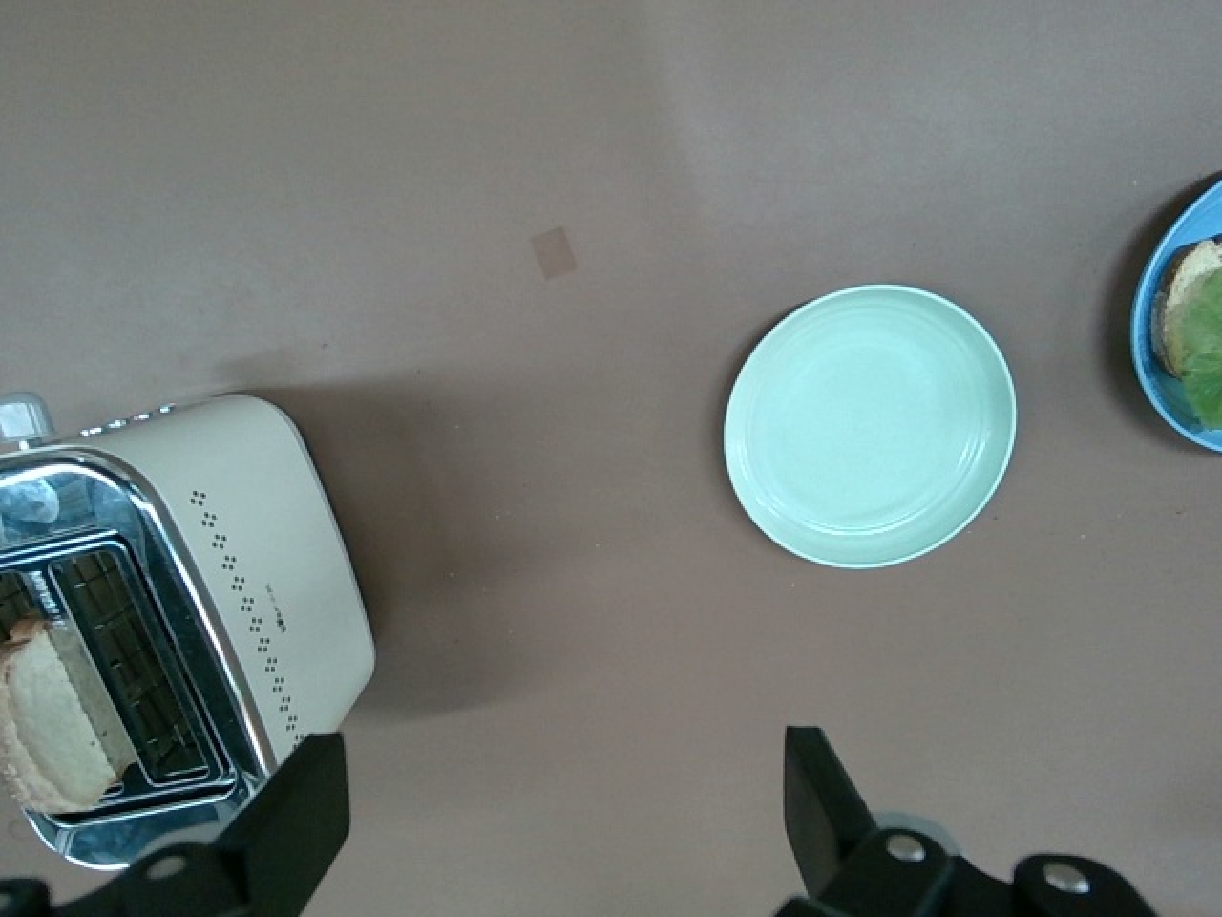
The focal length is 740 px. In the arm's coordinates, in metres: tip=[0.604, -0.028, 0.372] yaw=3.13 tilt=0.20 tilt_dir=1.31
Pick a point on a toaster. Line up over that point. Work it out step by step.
Toaster: pixel (172, 533)
Spot straight below the gripper: (627, 406)
Error right in the image ≈ -0.229 m
Error up in the image ≈ -0.028 m
Image right, in the arm's axes = (cos(yaw), sin(yaw)) = (cos(3.13), sin(3.13)) = (-1.000, 0.012)
Image up, in the arm's axes = (-sin(yaw), cos(yaw)) = (-0.012, -1.000)
Move = error right * image right + error up * image up = -0.229 * (-1.000, 0.012) + (-0.028) * (-0.012, -1.000) = (0.229, 0.025) m
Goal = tip + move = (0.604, -0.028) + (0.229, 0.025) = (0.833, -0.003) m
Distance to move = sqrt(0.229^2 + 0.025^2) = 0.230 m
Lined up before the move (within 0.02 m)? 0.230 >= 0.02, so no
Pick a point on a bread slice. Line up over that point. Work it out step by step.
Bread slice: pixel (65, 746)
Spot straight below the gripper: (627, 406)
Error right in the image ≈ -0.287 m
Error up in the image ≈ -0.133 m
Image right, in the arm's axes = (cos(yaw), sin(yaw)) = (cos(3.13), sin(3.13)) = (-1.000, 0.012)
Image up, in the arm's axes = (-sin(yaw), cos(yaw)) = (-0.012, -1.000)
Move = error right * image right + error up * image up = -0.287 * (-1.000, 0.012) + (-0.133) * (-0.012, -1.000) = (0.289, 0.130) m
Goal = tip + move = (0.604, -0.028) + (0.289, 0.130) = (0.893, 0.102) m
Distance to move = sqrt(0.289^2 + 0.130^2) = 0.317 m
Lined up before the move (within 0.02 m)? 0.317 >= 0.02, so no
